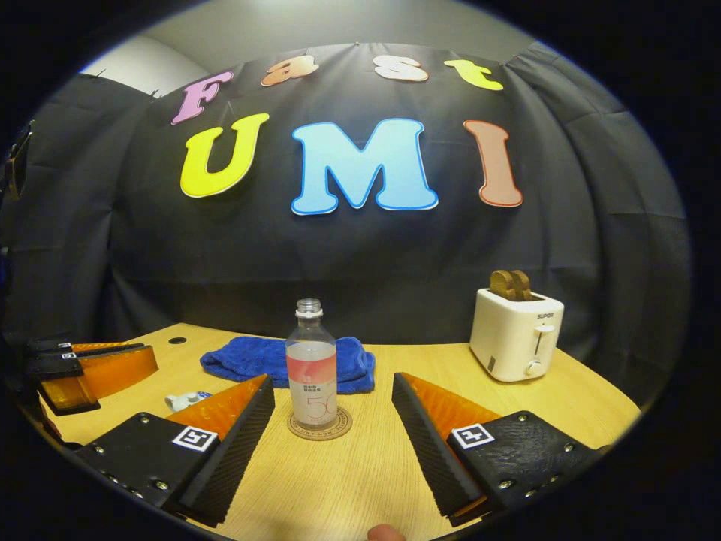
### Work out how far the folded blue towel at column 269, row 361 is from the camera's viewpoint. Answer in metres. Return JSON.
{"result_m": 0.404}

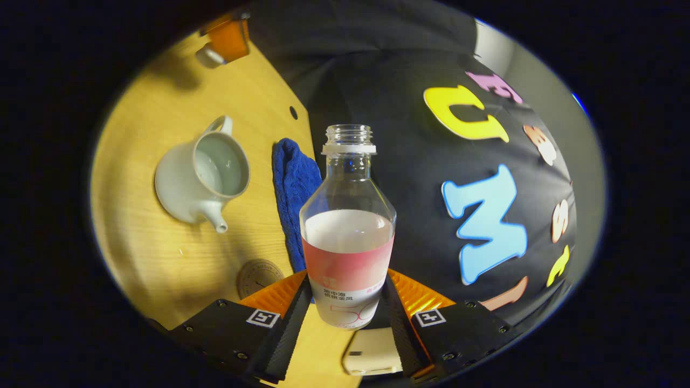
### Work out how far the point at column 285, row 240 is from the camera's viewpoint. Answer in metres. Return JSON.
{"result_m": 0.242}

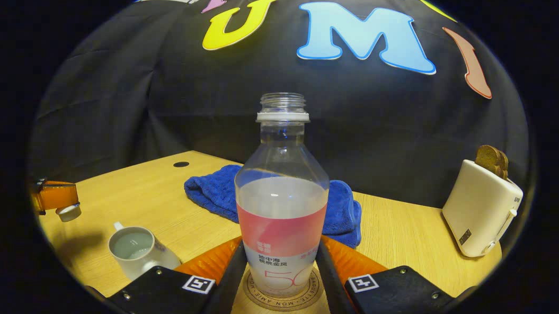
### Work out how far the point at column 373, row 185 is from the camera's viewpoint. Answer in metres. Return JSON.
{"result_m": 0.371}

